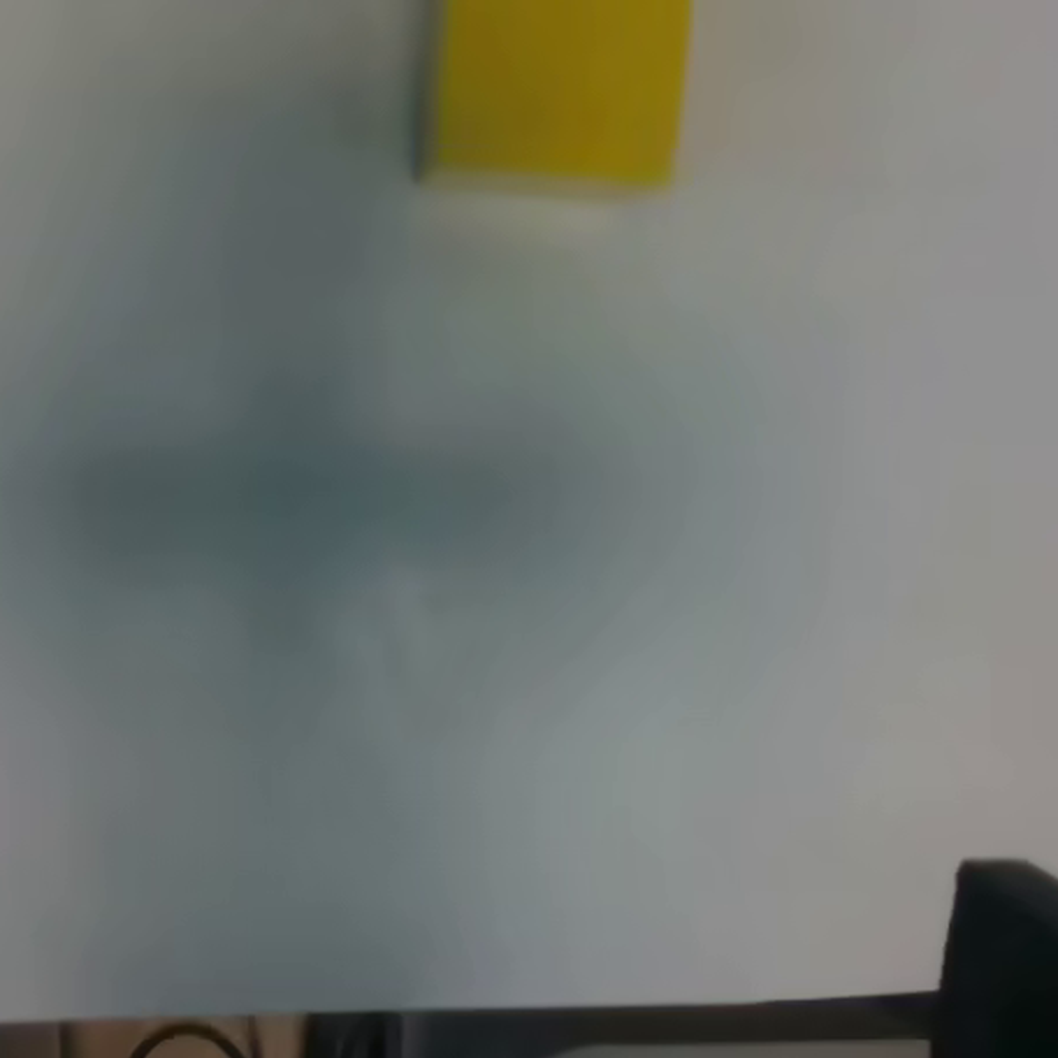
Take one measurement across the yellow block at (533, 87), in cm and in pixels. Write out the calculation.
Real span ~ 4.0 cm
Edges: (437, 82), (681, 95)
Span in the image = sqrt((681 - 437)**2 + (95 - 82)**2) = 244 px
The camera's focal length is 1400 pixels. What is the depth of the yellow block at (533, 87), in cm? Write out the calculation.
Depth = focal length * real span / span in the image = 1400 * 4.0 / 244 = 23.0 cm
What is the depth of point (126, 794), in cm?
28.8
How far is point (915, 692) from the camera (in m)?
0.297
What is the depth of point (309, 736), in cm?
28.8
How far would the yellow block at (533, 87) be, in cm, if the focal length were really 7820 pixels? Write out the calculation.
Depth = focal length * real span / span in the image = 7820 * 4.0 / 244 = 128.2 cm
